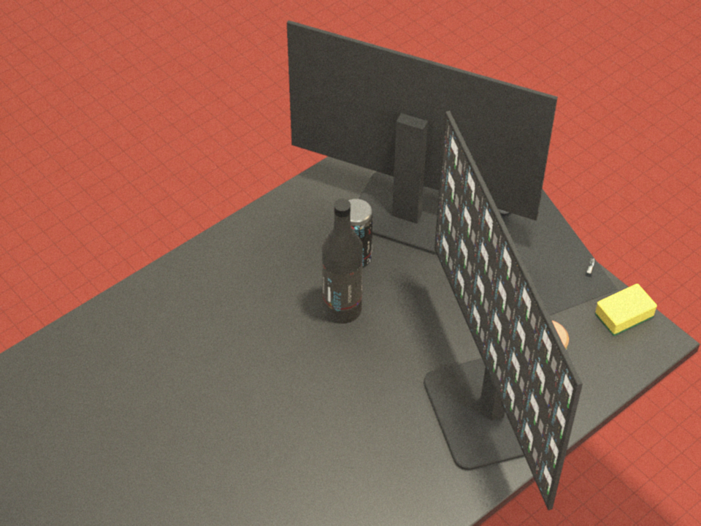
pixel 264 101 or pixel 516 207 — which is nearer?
pixel 516 207

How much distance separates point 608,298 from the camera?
8.561 feet

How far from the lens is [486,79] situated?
7.999 ft

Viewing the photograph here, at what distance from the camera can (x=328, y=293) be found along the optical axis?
255.8 cm

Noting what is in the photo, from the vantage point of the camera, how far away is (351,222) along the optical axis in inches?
102.21

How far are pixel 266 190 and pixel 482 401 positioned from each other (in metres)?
1.504

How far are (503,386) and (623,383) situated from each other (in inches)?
13.45

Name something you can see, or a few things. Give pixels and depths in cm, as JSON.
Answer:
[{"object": "sponge", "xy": [625, 310], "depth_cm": 259.1}]

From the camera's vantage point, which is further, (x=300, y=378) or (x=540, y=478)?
(x=300, y=378)

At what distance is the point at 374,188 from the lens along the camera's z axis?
282.7cm

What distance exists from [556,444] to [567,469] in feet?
3.992

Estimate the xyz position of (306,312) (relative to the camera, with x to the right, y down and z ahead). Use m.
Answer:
(-0.086, 0.096, 2.632)

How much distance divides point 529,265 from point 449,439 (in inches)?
17.80

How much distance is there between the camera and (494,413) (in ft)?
8.028

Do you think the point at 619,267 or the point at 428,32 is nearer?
the point at 619,267

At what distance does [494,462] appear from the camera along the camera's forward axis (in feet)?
7.910

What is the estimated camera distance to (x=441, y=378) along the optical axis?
2521mm

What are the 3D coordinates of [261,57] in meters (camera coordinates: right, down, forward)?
(-0.276, -0.638, 4.196)
